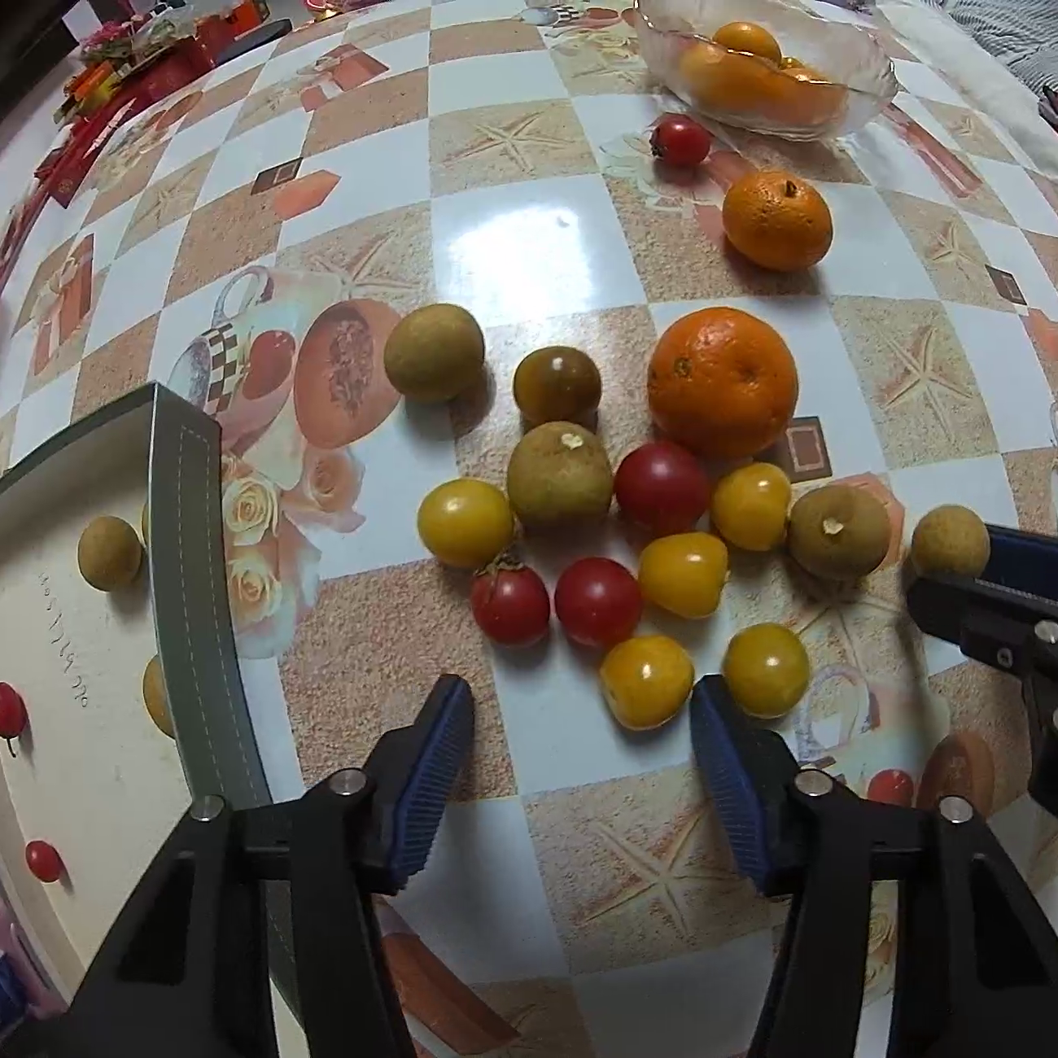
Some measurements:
Is the red tomato @ (597, 601) small enough across to fit a 3.5 centimetres opening? Answer yes or no.
Answer: Yes
depth of the grey tray
(in centimetres) A rough figure will do. Don't use digits.
Answer: Eleven centimetres
Let's figure out how wide the yellow tomato @ (646, 680) is. (in centimetres) A rough figure will do. Don't use digits.
Answer: Two centimetres
